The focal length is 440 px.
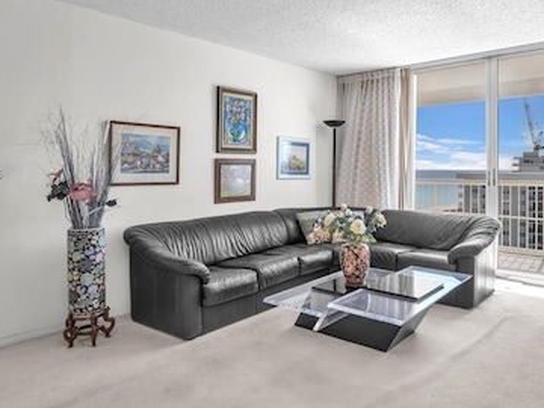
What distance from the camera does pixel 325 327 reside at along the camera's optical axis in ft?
11.5

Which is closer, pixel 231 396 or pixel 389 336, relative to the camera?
pixel 231 396

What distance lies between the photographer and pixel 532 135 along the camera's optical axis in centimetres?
510

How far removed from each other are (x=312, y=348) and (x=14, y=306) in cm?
224

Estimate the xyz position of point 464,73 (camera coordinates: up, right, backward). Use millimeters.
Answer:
(1698, 2502, -5553)

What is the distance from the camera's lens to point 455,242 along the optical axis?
483 cm

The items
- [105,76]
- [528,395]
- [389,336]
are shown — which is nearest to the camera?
[528,395]

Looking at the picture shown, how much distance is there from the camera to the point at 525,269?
5255 mm

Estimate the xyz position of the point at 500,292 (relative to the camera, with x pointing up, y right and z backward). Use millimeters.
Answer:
(-922, 2409, -4630)

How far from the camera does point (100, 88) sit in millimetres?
3810

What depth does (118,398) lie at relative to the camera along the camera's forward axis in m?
2.61

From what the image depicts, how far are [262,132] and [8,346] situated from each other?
3.24 meters

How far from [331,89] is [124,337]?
4307 mm

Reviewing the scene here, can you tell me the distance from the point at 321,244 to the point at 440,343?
77.7 inches

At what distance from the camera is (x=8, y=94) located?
3.33 meters

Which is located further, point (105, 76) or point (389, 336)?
point (105, 76)

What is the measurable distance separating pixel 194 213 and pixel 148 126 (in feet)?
3.33

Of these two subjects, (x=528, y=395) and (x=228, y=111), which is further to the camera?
(x=228, y=111)

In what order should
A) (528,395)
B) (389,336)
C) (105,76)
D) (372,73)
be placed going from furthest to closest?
(372,73) > (105,76) > (389,336) > (528,395)

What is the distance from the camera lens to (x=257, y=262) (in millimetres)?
4120

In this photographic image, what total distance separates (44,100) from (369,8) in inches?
106

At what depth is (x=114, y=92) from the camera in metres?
3.90

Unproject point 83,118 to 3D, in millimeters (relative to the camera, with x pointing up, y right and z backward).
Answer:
(718, -1560, -3733)
